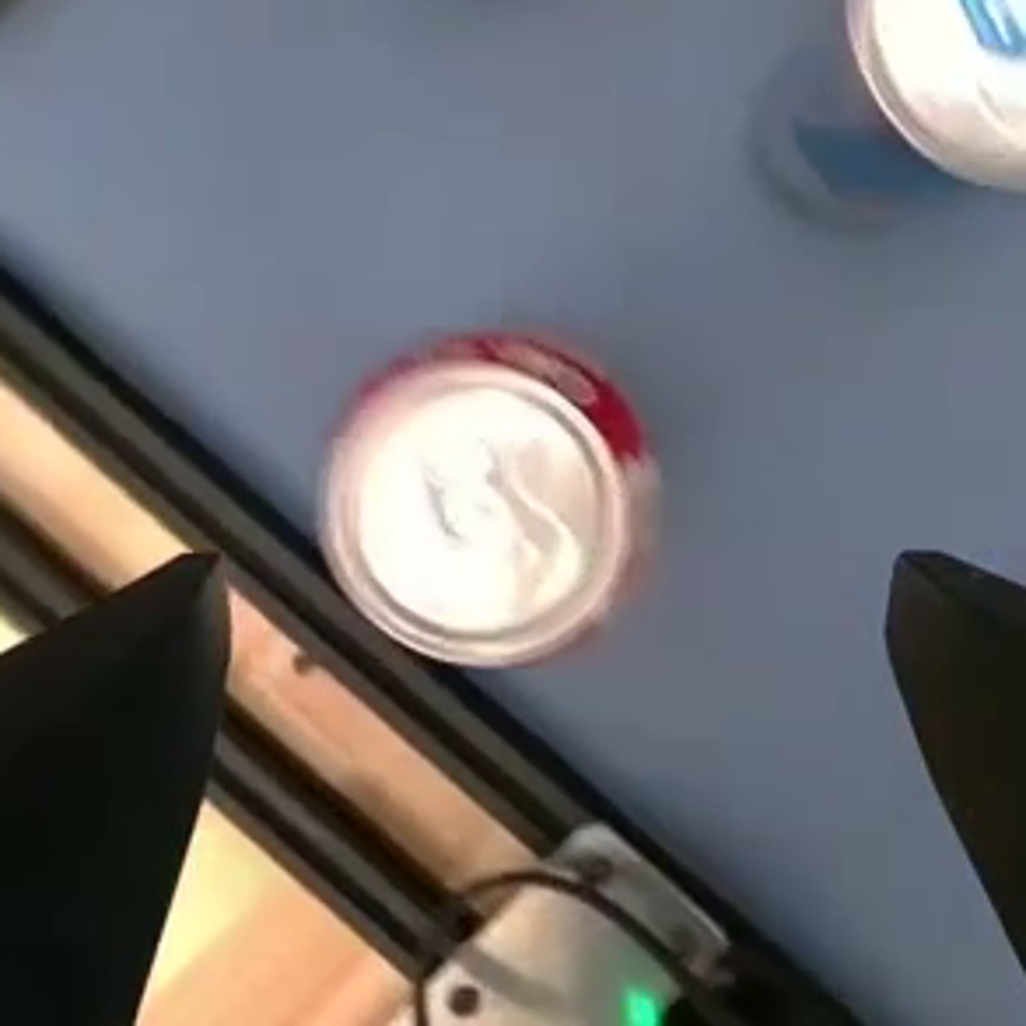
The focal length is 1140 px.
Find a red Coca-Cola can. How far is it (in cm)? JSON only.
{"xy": [474, 495], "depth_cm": 21.4}
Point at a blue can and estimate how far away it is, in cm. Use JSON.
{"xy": [1006, 22], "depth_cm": 17.9}
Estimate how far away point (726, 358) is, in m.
0.318
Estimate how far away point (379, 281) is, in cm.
32.9
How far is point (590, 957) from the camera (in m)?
0.307
